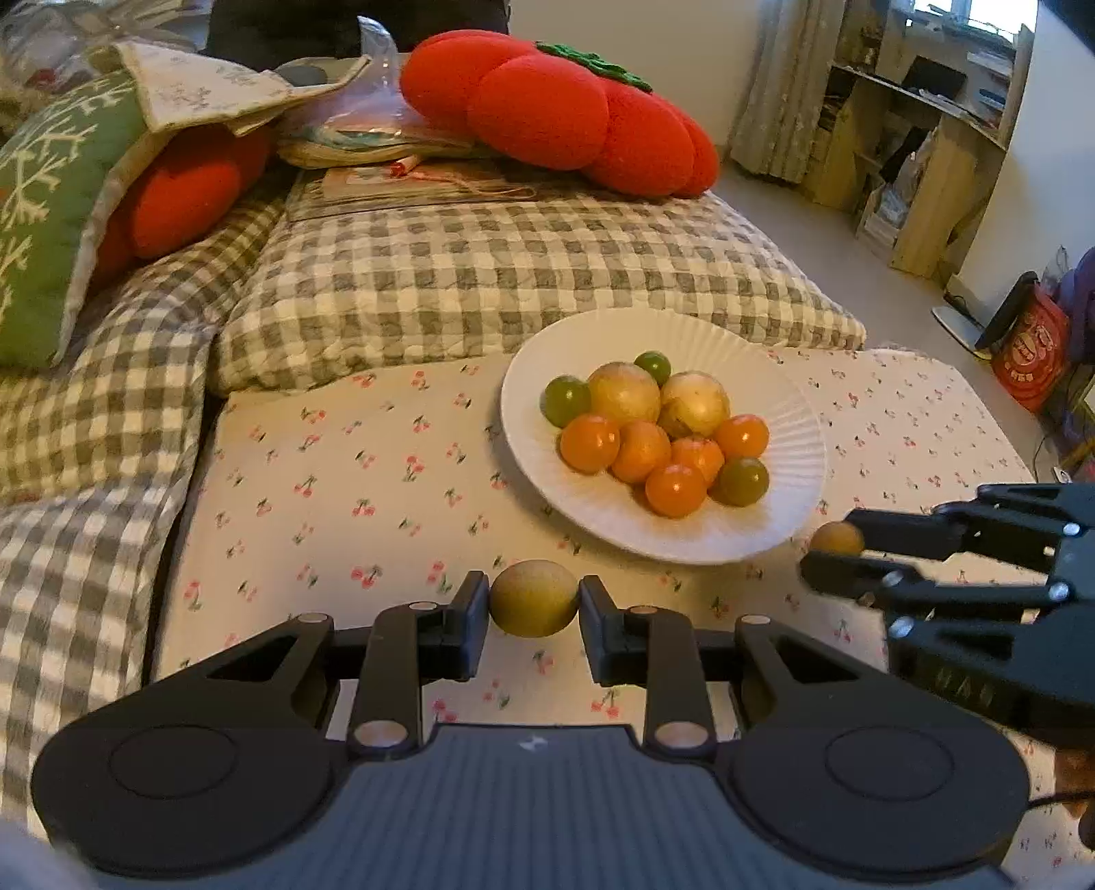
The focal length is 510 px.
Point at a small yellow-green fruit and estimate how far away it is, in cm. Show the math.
Position in the image: (534, 598)
Edge pixels: (534, 559), (534, 637)
Span in pixels = 637 − 559 = 78 px
Real span ≈ 2.3 cm
Depth = focal length × real span ÷ span in pixels = 510 × 2.3 ÷ 78 = 15.0 cm
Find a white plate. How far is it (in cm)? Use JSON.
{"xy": [788, 425], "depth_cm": 31.9}
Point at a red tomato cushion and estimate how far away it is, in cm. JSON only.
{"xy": [562, 110], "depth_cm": 36.8}
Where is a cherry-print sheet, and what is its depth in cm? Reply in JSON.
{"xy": [356, 493], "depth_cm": 30.7}
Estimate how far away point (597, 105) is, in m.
0.38
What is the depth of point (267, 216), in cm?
48.3
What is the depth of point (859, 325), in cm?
46.0
